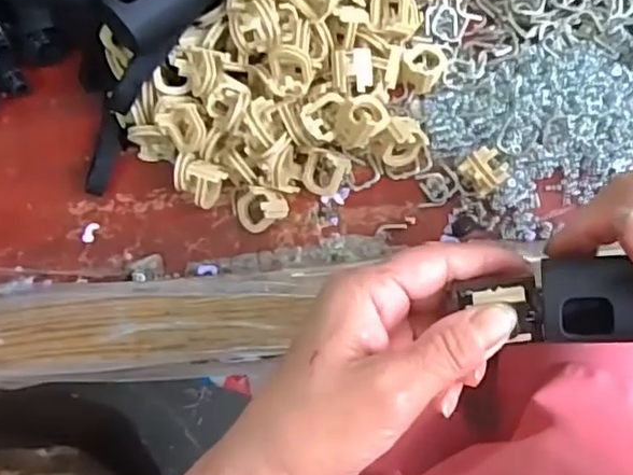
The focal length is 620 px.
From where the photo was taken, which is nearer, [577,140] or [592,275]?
[592,275]

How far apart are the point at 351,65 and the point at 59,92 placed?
7.00 inches

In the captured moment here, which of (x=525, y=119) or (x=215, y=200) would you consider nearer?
(x=525, y=119)

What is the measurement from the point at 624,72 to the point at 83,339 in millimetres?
316

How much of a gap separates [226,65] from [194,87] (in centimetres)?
2.1

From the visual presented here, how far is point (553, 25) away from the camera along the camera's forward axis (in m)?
0.330

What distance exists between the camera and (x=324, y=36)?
33.0 centimetres

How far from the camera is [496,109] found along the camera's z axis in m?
0.321

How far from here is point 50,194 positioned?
369 mm

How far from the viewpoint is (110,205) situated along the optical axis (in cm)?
36.2

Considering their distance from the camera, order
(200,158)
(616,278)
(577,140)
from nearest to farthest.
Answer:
(616,278)
(577,140)
(200,158)

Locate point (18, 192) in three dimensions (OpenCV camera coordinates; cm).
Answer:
(-16.8, -2.6, 37.0)

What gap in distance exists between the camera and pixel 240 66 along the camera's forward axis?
33.8cm

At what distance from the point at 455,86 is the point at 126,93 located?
170 millimetres

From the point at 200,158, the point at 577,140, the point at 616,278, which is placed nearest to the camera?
the point at 616,278

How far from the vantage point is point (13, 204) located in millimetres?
371

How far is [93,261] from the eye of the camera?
359 millimetres

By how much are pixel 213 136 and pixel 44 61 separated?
0.117 meters

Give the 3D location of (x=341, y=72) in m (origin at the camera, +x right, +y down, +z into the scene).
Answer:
(0.013, -0.084, 0.319)

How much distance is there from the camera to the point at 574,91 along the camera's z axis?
31.2cm

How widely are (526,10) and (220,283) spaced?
22.3cm

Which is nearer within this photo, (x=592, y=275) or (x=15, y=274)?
(x=592, y=275)

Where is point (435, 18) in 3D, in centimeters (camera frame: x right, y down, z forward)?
(6.7, -12.2, 34.2)
